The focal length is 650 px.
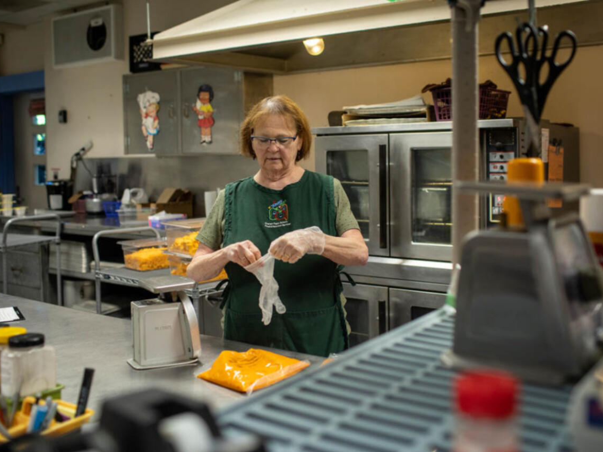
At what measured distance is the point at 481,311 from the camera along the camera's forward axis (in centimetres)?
88

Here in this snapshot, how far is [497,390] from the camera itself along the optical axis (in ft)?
1.83

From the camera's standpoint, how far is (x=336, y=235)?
262cm

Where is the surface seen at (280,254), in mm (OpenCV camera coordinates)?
(-74, 97, 2233)

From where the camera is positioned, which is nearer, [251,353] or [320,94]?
[251,353]

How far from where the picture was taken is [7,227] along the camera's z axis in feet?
17.2

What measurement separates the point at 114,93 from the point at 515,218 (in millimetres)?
6506

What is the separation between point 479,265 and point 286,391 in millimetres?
309

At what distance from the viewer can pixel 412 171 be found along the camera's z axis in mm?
3895

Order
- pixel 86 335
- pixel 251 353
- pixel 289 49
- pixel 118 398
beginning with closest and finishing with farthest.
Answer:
1. pixel 118 398
2. pixel 251 353
3. pixel 86 335
4. pixel 289 49

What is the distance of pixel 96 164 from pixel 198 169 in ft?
5.20

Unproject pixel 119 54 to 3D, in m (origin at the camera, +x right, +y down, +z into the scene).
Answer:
(-1.85, -1.75, 6.65)

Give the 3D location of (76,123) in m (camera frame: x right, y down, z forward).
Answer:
(-2.54, -1.15, 7.36)

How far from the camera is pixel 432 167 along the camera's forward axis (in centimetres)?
391

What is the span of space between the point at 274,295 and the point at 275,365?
389 mm

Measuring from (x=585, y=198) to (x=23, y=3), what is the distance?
722cm

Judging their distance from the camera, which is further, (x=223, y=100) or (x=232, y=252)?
(x=223, y=100)

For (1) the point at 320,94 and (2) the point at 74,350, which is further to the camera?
(1) the point at 320,94

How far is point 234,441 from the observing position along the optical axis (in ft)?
2.00

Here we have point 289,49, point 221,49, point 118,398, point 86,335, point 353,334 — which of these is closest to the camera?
point 118,398

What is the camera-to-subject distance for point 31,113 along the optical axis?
27.4 ft

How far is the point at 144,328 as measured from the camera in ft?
6.75

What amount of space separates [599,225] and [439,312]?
312 mm
